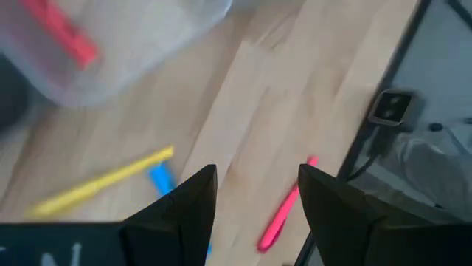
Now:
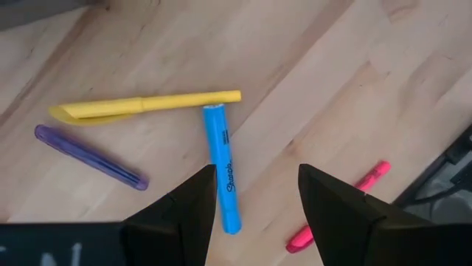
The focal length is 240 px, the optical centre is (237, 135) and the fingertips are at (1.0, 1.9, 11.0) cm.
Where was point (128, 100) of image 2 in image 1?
[85, 185]
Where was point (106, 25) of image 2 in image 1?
[50, 137]
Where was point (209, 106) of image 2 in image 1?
[151, 168]
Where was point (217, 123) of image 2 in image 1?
[162, 176]
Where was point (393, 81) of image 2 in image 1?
[293, 95]
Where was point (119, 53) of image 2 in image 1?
[68, 150]
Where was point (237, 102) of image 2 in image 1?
[170, 158]
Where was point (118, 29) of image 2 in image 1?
[60, 137]
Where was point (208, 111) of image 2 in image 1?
[152, 171]
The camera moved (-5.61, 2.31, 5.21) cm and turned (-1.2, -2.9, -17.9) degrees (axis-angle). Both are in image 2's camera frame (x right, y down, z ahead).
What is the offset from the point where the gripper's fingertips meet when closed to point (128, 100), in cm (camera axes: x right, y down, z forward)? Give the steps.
Match in image 1: (85, 185)
Lens distortion: small
Corrected for the turn = (85, 185) rotated by (1.2, 2.9, 17.9) degrees = (95, 133)
Shift in x = 95 − 128 = -33 px
Pixels from centre = 95 − 237 = -142 px
Depth = (focal length × move right − pixels from centre × move ahead) / shift = (240 × (-5.61) − (-142) × 5.21) / (-33) = (-1346.4 − (-739.82)) / (-33) = -606.58 / (-33) = 18.4 cm
Right of the camera = (x − centre x) × depth / focal length = (128 − 237) × 18.4 / 240 = -8.4 cm
Down from the camera = (y − centre y) × depth / focal length = (100 − 135) × 18.4 / 240 = -2.7 cm
From the fingertips = (right, down, depth) − fingertips = (-8.4, -2.7, 18.4) − (1.0, 1.9, 11.0) = (-9.4, -4.6, 7.4) cm
If I closed now, would that point be between the fingertips? no
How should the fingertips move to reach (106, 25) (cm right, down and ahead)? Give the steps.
Match in image 1: (50, 137)
Lens distortion: small
Corrected for the turn = (50, 137) rotated by (1.2, 2.9, 17.9) degrees = (77, 78)
Shift in y = 78 − 25 = 53 px
Pixels from centre = 78 − 135 = -57 px
Depth = (focal length × move down − pixels from centre × move ahead) / shift = (240 × 2.31 − (-57) × 5.21) / 53 = (554.4 − (-296.97)) / 53 = 851.37 / 53 = 16.1 cm
Right of the camera ≈ -8.9 cm
Down from the camera ≈ -7.5 cm
From the fingertips = (right, down, depth) − fingertips = (-8.9, -7.5, 16.1) − (1.0, 1.9, 11.0) = (-9.9, -9.4, 5.1) cm
If I closed now, would that point be between the fingertips? no
